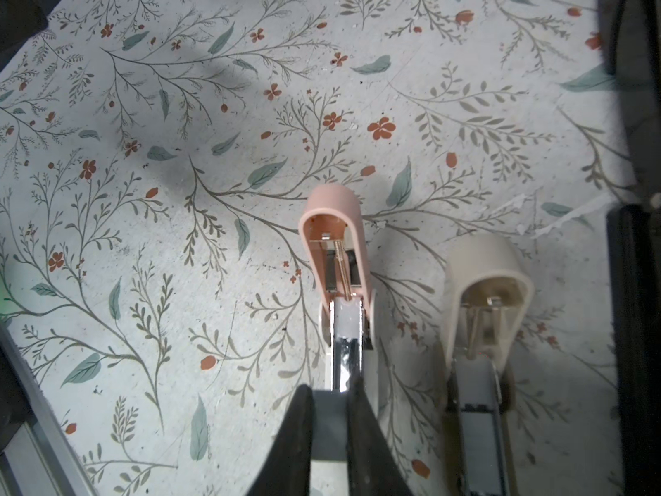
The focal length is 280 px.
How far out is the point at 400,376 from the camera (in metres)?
0.142

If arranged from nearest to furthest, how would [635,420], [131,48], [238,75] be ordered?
[635,420]
[238,75]
[131,48]

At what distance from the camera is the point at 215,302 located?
7.08 inches

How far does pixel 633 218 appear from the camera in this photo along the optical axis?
4.93 inches

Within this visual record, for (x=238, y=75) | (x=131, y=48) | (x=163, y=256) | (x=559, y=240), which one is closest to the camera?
(x=559, y=240)

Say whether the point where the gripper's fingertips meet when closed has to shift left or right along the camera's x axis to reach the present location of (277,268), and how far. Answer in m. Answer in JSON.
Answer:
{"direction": "left", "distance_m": 0.032}

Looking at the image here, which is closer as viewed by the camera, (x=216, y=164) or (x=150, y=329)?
(x=150, y=329)

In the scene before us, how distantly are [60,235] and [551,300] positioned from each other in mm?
348

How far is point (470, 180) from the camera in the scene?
15.8cm

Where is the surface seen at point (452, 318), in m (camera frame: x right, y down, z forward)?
(0.041, 0.022, 0.095)

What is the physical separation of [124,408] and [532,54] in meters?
0.325

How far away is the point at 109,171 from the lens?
0.237 meters

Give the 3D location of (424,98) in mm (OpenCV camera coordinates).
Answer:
(61, -90, 178)

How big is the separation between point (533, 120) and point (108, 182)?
0.314 meters

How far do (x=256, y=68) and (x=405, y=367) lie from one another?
0.759 ft

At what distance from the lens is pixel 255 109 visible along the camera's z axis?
21.2cm

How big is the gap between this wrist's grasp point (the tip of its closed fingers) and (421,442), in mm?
69

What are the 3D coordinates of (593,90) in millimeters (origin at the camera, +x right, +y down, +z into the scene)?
(146, -82, 153)

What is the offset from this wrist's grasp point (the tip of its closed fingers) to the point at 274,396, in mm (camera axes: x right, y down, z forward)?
(-30, 28, 60)

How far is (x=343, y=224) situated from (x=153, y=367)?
161 mm

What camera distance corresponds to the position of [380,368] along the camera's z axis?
5.73 inches

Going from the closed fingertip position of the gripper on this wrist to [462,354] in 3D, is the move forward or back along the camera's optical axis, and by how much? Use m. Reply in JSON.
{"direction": "forward", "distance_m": 0.020}

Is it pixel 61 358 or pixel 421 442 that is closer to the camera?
pixel 421 442

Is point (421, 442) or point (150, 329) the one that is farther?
point (150, 329)

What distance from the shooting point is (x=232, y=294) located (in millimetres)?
178

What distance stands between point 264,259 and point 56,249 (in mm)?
190

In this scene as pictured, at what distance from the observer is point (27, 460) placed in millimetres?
186
